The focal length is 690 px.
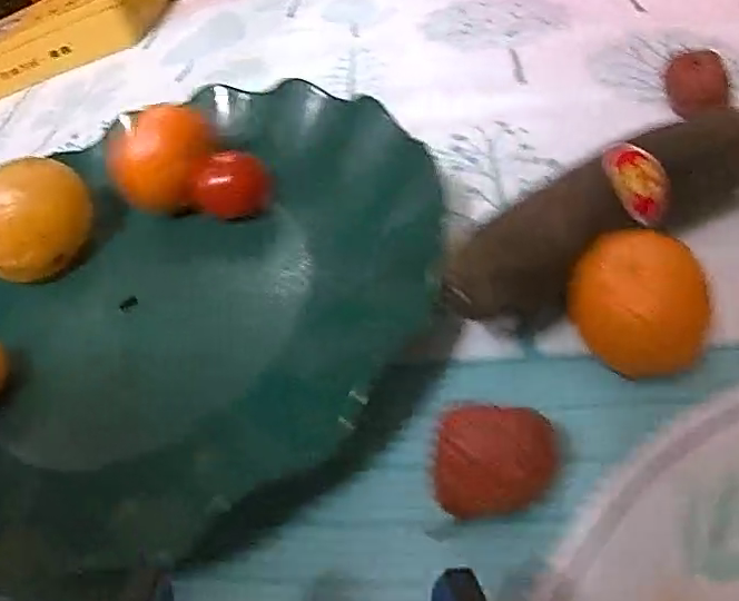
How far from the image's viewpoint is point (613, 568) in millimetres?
146

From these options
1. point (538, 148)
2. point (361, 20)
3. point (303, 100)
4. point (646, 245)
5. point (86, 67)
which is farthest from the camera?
point (86, 67)

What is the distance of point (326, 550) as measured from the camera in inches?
6.55

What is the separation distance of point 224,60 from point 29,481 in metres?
0.30

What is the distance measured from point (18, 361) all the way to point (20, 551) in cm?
10.4

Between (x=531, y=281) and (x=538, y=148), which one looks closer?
(x=531, y=281)

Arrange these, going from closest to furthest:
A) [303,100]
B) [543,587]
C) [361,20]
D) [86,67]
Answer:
[543,587] → [303,100] → [361,20] → [86,67]

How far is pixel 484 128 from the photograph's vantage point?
0.28 metres

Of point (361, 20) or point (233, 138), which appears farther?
point (361, 20)

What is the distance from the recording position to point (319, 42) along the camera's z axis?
390 mm

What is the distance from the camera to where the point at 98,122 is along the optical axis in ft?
1.30

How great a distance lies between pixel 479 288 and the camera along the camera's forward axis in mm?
173

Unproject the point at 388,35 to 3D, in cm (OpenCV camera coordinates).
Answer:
(1.4, -15.5, 37.5)

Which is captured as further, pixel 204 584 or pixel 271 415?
pixel 271 415

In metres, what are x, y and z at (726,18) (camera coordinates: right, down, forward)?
(0.202, -0.166, 0.325)

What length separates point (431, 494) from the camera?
17.1 centimetres

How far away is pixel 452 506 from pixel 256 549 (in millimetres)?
55

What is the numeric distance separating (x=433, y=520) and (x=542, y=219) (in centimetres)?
8.6

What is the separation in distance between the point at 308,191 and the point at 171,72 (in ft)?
0.71

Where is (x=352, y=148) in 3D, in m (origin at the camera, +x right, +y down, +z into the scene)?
(-0.006, -0.060, 0.264)

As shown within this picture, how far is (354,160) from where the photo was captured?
0.853ft

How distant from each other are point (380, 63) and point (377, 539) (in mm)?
262

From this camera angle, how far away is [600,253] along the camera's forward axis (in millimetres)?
176
